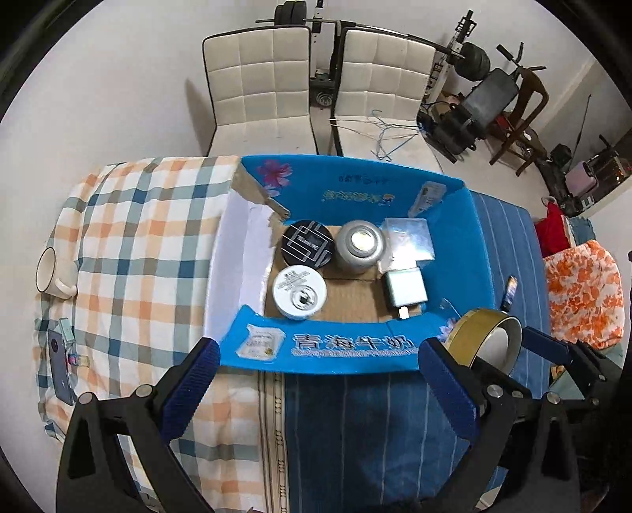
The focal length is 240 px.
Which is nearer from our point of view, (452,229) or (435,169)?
(452,229)

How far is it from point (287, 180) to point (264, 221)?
7.2cm

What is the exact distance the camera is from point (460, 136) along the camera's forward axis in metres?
1.297

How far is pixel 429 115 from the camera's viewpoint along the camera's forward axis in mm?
1561

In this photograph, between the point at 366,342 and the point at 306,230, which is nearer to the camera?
the point at 366,342

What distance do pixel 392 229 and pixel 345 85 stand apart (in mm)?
825

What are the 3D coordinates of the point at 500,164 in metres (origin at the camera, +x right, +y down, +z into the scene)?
(1.647, -0.939, 1.574)

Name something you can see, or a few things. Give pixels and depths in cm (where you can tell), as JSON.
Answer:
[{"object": "white mug", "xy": [49, 272]}, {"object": "gold round tin", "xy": [486, 337], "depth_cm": 11.5}, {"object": "clear plastic case", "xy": [407, 241]}, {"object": "black round tin", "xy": [307, 247], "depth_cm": 34.3}, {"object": "silver tin", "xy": [360, 247], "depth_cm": 32.6}, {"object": "white round tin", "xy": [299, 291], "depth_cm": 31.2}]

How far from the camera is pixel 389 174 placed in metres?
0.313

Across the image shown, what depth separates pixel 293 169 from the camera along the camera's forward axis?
1.008 feet

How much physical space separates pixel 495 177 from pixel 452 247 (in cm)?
186.4

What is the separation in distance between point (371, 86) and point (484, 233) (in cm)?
78.7

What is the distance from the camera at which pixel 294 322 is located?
0.330 meters

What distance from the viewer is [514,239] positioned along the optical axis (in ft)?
1.402

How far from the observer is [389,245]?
0.320 m

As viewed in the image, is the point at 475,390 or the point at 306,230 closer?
the point at 475,390

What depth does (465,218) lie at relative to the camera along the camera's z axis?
306 millimetres

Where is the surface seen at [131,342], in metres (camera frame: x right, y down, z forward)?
(-0.316, 0.126, 0.305)
